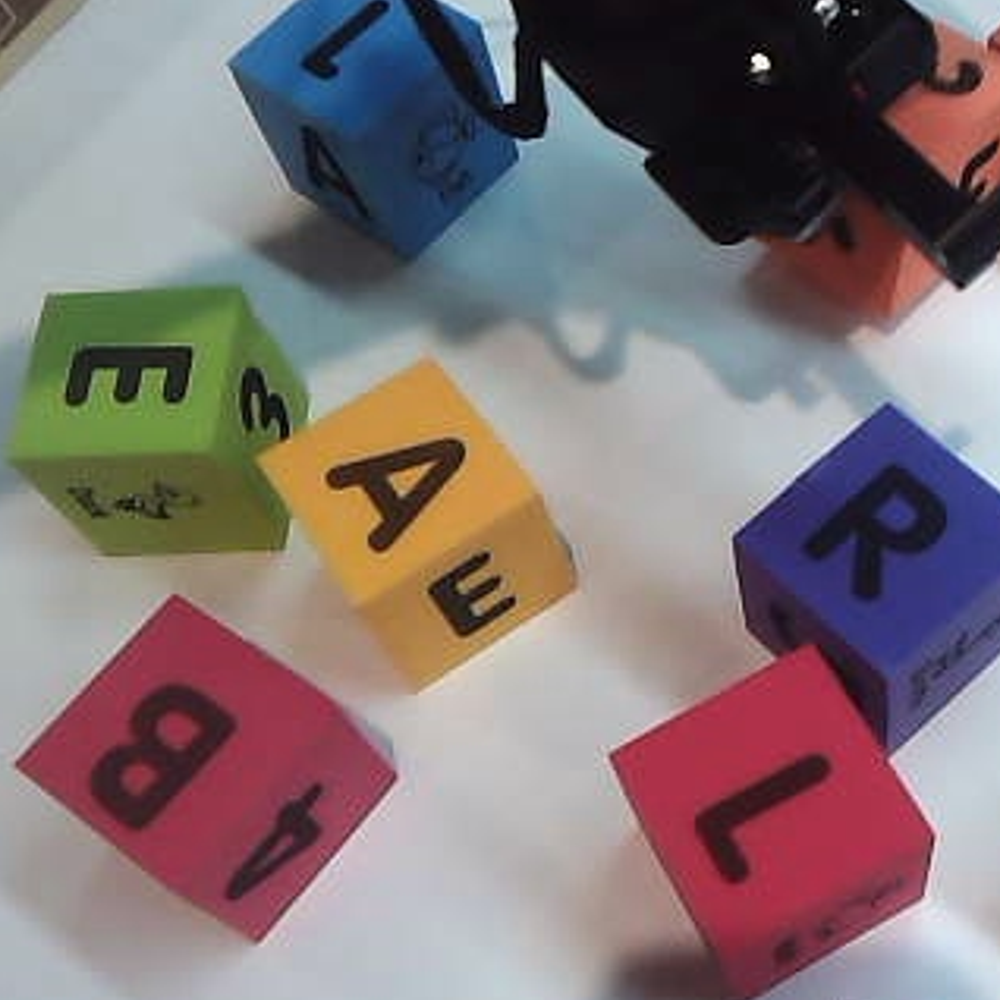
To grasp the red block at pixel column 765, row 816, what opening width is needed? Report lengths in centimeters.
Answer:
around 5.1 cm
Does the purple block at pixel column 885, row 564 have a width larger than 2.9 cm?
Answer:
yes
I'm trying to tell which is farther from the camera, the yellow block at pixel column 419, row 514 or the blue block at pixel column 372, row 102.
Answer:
the blue block
